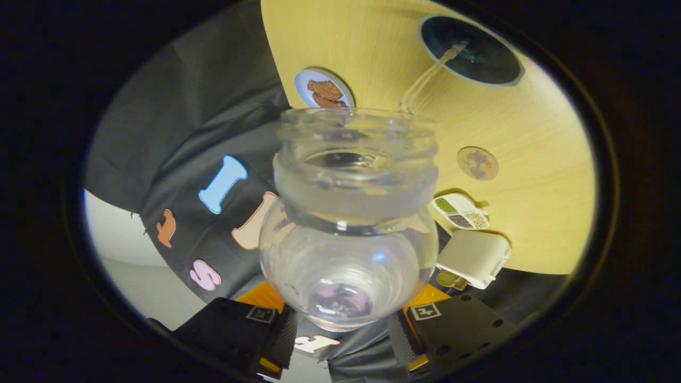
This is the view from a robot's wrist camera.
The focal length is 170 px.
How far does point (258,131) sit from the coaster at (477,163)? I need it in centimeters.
81.0 cm
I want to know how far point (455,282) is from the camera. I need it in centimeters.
37.7 cm
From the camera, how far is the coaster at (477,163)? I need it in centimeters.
26.4 cm
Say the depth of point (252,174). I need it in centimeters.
67.4 cm
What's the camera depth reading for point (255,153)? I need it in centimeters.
67.1 cm
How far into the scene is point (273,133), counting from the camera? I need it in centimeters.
66.9 cm
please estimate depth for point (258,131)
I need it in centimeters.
66.5 cm
